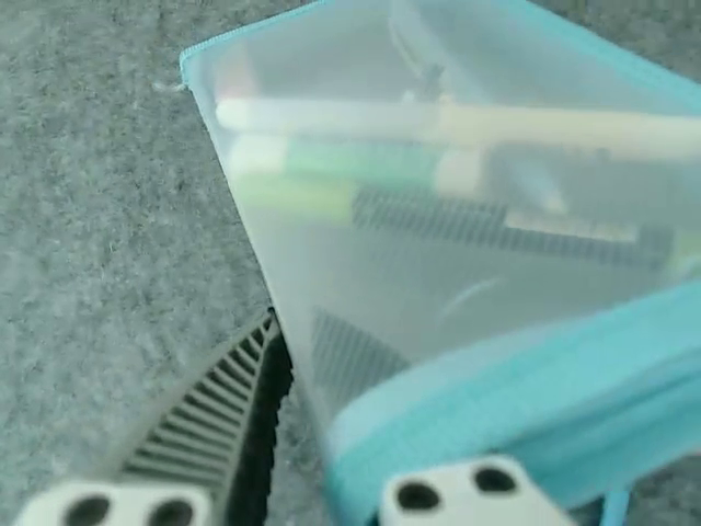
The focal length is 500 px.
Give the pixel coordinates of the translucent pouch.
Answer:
(472, 274)

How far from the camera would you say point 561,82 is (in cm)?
19.0

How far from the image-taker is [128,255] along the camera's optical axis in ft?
0.67

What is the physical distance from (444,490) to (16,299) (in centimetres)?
19.8

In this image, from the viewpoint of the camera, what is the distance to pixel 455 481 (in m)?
0.07

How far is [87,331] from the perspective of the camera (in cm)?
20.2

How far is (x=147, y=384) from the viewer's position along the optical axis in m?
0.20

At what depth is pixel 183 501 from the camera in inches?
2.81

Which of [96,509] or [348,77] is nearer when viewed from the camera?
[96,509]

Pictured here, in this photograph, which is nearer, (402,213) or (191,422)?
(191,422)

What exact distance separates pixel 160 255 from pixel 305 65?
0.10m

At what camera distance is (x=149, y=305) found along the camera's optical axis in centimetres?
20.2

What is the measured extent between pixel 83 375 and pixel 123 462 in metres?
0.14

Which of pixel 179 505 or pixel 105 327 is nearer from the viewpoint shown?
pixel 179 505

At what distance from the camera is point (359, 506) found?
0.257 feet

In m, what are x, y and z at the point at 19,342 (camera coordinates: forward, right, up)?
(0.202, -0.131, -0.034)

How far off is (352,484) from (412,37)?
0.19 m

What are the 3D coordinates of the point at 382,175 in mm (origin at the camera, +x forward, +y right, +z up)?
(185, 15, 30)
